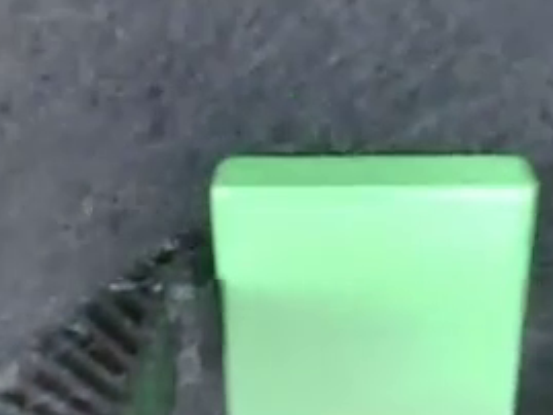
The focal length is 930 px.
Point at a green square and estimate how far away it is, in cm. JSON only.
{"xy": [373, 294], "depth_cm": 12.1}
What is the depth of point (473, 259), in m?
0.118
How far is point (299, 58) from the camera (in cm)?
11.4
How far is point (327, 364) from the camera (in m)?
0.126
